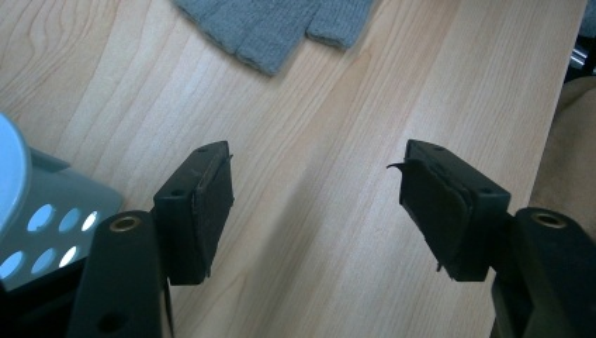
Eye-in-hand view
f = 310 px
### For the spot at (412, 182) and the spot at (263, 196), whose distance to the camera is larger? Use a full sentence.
Of the spot at (412, 182) and the spot at (263, 196), the more distant from the viewpoint is the spot at (263, 196).

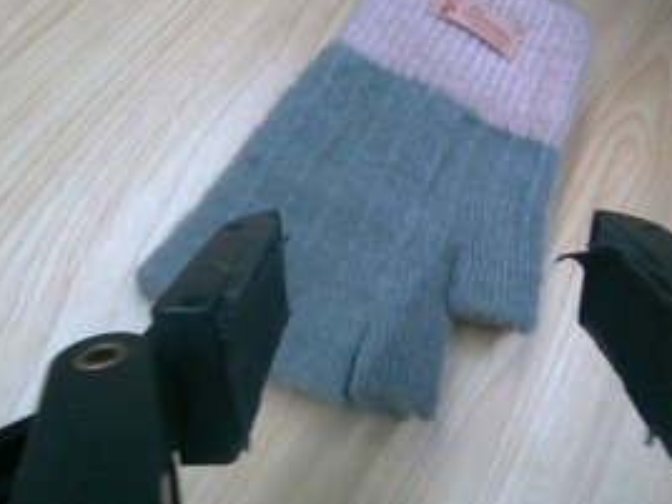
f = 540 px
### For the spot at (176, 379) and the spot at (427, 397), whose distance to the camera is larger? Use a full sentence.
Of the spot at (176, 379) and the spot at (427, 397), the more distant from the viewpoint is the spot at (427, 397).

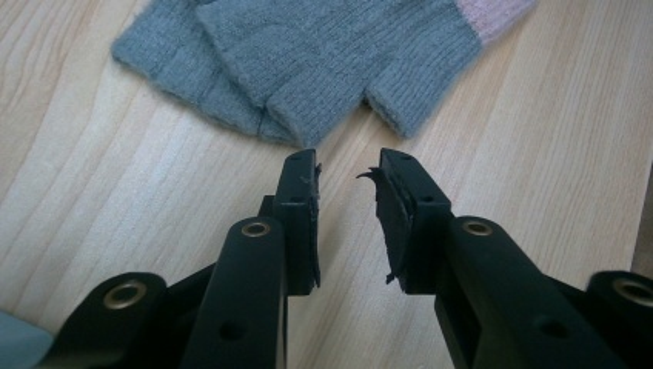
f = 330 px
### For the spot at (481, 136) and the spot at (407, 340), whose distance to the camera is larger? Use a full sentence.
Of the spot at (481, 136) and the spot at (407, 340), the more distant from the viewpoint is the spot at (481, 136).

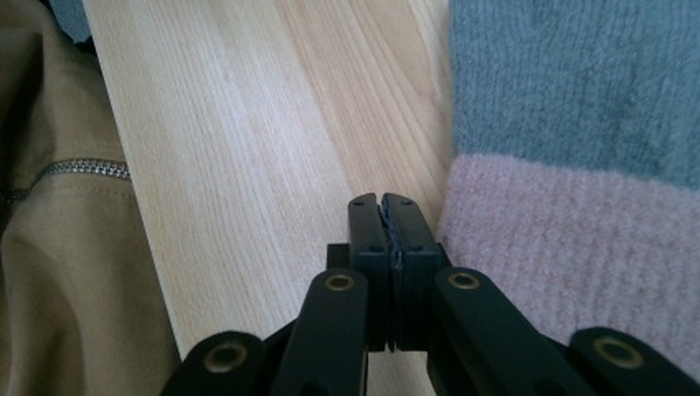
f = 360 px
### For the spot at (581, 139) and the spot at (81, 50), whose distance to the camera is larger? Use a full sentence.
Of the spot at (581, 139) and the spot at (81, 50), the more distant from the viewpoint is the spot at (81, 50).

